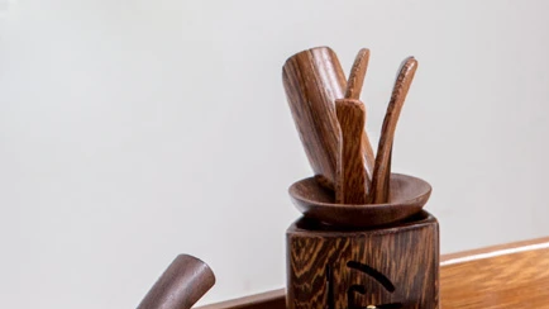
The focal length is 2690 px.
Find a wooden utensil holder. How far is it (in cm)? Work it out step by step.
Location: (362, 283)
Edges: (287, 295), (438, 269)
Size in the image = sqrt((438 - 287)**2 + (295 - 269)**2) = 153 px
Real size ~ 8.3 cm
Depth = focal length * real size / size in the image = 2690 * 8.3 / 153 = 145.9 cm
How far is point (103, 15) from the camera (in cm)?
173.2
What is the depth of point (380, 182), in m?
1.456
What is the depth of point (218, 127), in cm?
180.0
